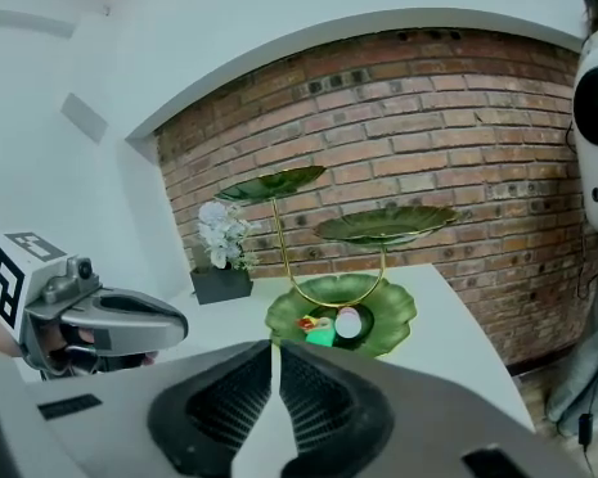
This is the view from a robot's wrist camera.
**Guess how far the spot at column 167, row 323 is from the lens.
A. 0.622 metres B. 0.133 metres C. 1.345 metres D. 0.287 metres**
B. 0.133 metres

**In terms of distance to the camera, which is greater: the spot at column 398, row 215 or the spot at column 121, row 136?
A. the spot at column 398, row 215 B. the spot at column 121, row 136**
B. the spot at column 121, row 136

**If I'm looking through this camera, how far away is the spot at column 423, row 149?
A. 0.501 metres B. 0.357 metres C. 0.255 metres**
A. 0.501 metres

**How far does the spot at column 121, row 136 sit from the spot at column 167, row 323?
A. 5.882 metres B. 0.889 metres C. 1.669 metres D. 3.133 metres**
B. 0.889 metres

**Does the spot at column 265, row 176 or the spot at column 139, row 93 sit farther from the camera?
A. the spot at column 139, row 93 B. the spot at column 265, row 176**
A. the spot at column 139, row 93

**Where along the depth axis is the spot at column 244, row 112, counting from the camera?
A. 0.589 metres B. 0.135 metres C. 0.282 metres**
A. 0.589 metres

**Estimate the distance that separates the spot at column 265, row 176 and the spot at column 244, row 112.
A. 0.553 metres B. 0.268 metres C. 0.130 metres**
A. 0.553 metres

